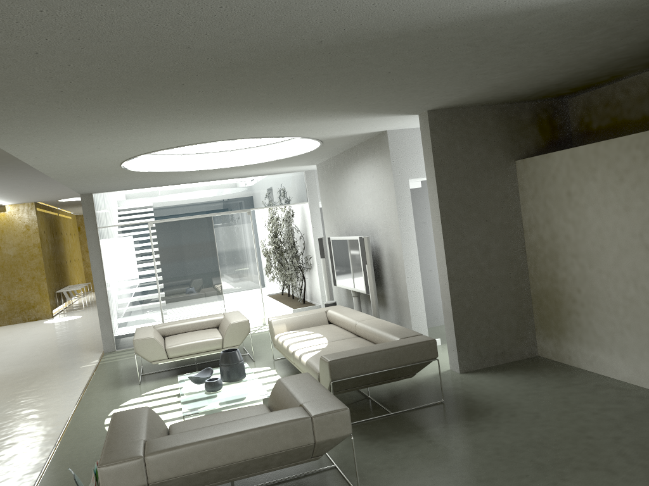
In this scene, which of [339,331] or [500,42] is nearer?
[500,42]

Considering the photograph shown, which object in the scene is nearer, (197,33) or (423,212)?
(197,33)

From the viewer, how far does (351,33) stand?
2.96 m

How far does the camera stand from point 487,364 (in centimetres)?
585

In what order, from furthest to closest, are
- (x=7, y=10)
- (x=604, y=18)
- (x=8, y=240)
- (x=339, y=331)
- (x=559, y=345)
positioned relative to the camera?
(x=8, y=240)
(x=339, y=331)
(x=559, y=345)
(x=604, y=18)
(x=7, y=10)

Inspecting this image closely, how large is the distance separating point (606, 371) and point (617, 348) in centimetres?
29

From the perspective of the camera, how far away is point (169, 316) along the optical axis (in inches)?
384

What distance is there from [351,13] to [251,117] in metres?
2.28

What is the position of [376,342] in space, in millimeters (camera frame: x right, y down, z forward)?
(519, 1003, 5650)

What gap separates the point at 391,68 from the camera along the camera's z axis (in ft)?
12.5

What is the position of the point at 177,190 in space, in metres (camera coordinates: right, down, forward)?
(-2.57, -0.91, 9.83)

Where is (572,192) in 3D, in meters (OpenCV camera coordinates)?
(2.29, -0.47, 5.19)

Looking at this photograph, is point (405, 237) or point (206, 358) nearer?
point (405, 237)

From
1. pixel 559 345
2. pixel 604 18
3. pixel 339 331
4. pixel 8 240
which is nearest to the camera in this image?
pixel 604 18

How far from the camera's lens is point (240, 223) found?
10.1 metres

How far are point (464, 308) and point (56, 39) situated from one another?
4484mm

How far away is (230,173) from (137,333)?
308 centimetres

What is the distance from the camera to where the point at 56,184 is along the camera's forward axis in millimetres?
12438

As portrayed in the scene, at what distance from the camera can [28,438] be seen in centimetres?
550

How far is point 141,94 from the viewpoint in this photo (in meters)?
3.61

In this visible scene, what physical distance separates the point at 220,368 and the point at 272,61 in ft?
11.9

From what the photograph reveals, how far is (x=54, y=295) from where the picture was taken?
16612mm

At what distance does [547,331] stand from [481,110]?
2390 millimetres
